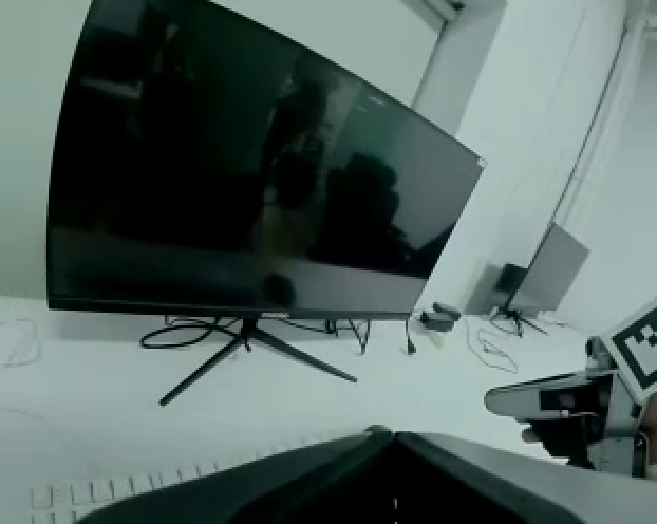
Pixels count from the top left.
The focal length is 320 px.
Report the point-to-point distance between pixel (609, 303) and pixel (203, 62). Report lengths in m.
Answer:
2.038 m
Which is the closer of the two, pixel (269, 176) or pixel (647, 282)?
Answer:
pixel (269, 176)
how far away is pixel (140, 334) from the camera in this shot
Report lengths in m.
Answer:
0.492 m
Camera distance of pixel (609, 303)? Report lengths in m.
Answer:
1.361 m
Range to pixel (541, 337)? Report lengths in m.
Answer:
1.162 m
Find the distance between pixel (609, 337) and the camera. Report lengths in m.
Answer:
0.187 m
Let me know the depth of pixel (203, 62). Report lengths in m.
Answer:
0.296 m
If you measured straight from pixel (140, 334) to pixel (269, 176) with a ruler, what would you get? Report lengths in m.
Answer:
0.335 m
